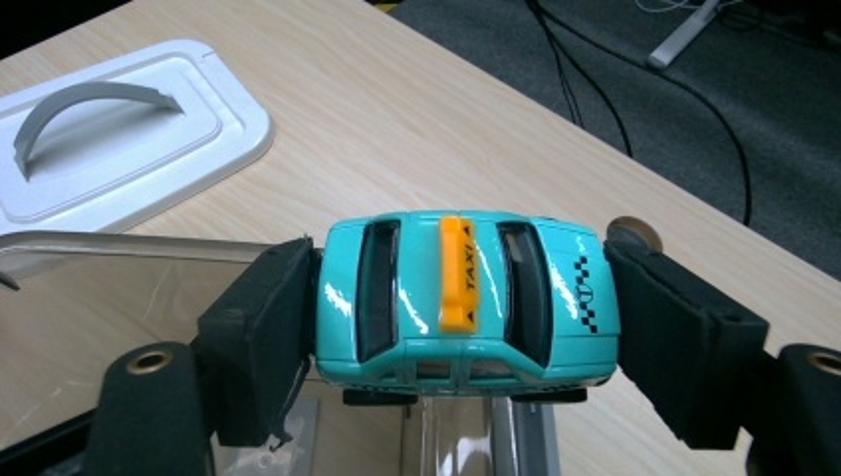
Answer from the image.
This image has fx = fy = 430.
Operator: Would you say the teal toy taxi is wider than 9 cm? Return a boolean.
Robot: False
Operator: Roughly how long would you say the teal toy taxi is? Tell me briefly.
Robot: Around 5.9 cm, longest side.
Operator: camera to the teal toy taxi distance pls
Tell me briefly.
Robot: 7.6 cm or so.
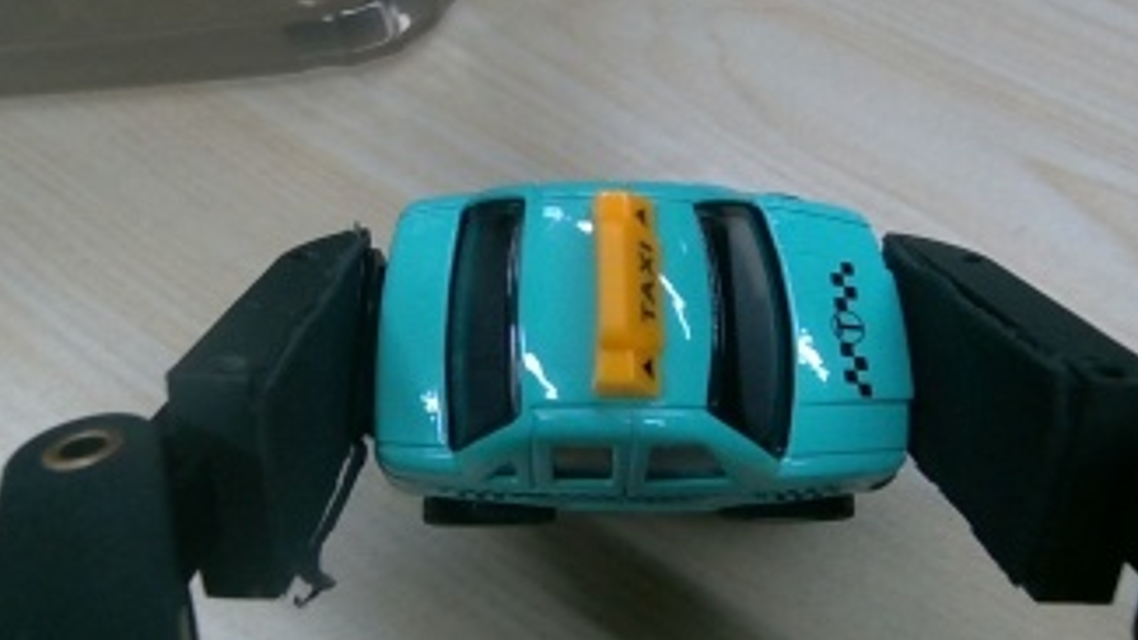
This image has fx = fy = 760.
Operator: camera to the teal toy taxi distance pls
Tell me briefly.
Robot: 7.5 cm or so.
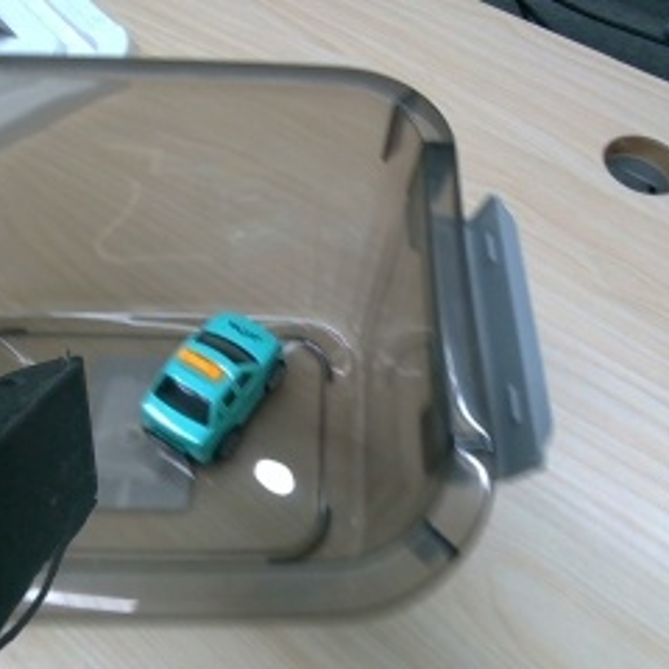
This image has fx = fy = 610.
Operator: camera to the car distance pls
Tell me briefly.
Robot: 24.8 cm or so.
